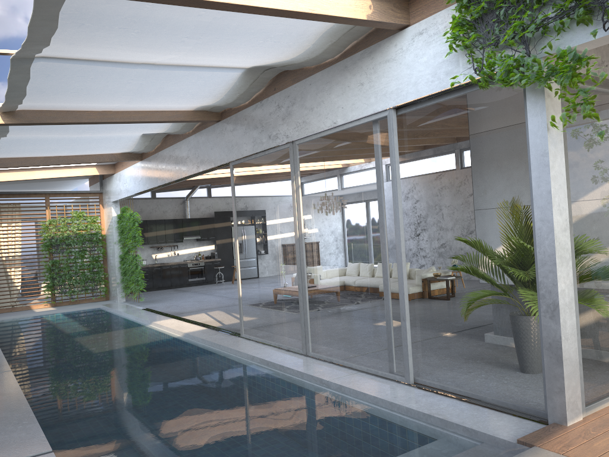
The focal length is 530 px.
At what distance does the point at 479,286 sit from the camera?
4.55 meters

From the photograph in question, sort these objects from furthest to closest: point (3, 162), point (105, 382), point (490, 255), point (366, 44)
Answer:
point (3, 162) > point (105, 382) > point (366, 44) > point (490, 255)

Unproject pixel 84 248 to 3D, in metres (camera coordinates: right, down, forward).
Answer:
(-6.09, 0.55, 14.58)

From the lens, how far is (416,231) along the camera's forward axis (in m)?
5.14

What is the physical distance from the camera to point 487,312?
449 centimetres

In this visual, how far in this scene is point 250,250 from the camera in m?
7.83

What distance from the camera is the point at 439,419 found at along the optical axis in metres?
4.27

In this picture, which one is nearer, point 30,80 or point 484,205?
point 484,205

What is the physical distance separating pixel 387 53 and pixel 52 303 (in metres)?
12.5

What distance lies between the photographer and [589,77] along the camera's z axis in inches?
134

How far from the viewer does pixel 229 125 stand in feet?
26.8

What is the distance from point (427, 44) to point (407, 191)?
137 cm

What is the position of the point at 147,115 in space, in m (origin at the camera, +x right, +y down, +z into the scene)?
(-2.33, -1.68, 7.80)

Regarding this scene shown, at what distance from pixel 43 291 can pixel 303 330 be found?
10266 mm

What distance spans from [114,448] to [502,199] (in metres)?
3.73

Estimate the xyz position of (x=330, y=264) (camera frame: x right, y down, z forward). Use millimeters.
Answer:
(304, 423, 6193)

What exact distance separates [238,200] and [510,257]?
15.4 ft

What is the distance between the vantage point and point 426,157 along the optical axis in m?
4.98

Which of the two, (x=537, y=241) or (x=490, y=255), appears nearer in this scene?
(x=537, y=241)

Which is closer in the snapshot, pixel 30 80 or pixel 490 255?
pixel 490 255

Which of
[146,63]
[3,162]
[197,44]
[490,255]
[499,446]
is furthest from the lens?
[3,162]

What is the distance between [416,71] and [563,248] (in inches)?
81.7

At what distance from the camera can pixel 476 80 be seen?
432cm
